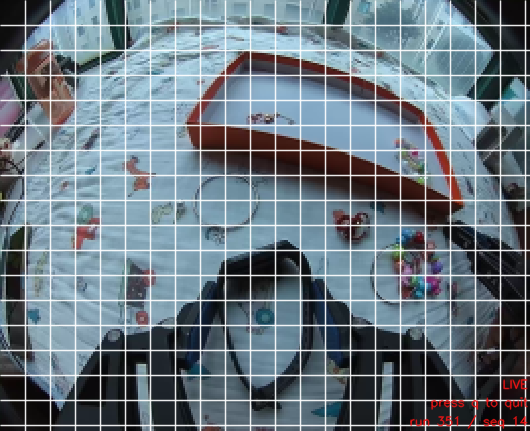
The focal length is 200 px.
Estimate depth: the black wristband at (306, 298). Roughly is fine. Roughly 13cm
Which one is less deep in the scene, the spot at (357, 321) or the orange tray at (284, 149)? The spot at (357, 321)
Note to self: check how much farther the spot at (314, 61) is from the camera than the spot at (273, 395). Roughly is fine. Roughly 18cm
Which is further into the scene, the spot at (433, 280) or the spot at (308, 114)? The spot at (308, 114)
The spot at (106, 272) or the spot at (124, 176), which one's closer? The spot at (106, 272)
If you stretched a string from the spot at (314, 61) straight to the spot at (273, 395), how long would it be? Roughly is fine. Roughly 46cm
